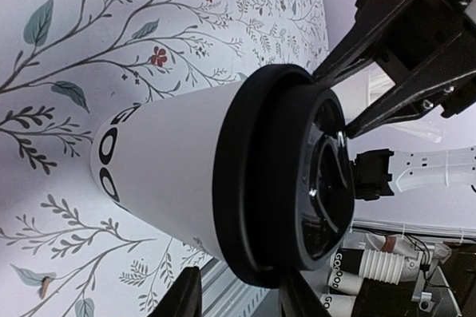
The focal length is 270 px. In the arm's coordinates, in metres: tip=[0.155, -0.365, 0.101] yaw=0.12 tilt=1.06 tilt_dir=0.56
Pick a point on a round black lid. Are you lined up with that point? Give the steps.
Round black lid: at (284, 196)
Where the gripper would land if lowered vertically: (100, 220)
Error right in the picture ≈ -0.011 m, ignoring height (the point only appears right of the landing spot because of the viewpoint)
Error up in the picture ≈ 0.038 m
Picture right, in the arm's axes = (cos(yaw), sin(yaw)) = (cos(0.12), sin(0.12)) = (0.993, 0.120)
Picture up, in the arm's axes = (-sin(yaw), cos(yaw)) = (-0.120, 0.993)
Move = error right × picture right + error up × picture up = -0.011 × (0.993, 0.120) + 0.038 × (-0.120, 0.993) = (-0.015, 0.036) m
Goal = tip + move = (0.155, -0.365) + (-0.015, 0.036) = (0.140, -0.329) m
Length of the move = √((-0.015)² + 0.036²) = 0.039 m
Lined up (within 0.02 m)? 0.039 ≥ 0.02, so no
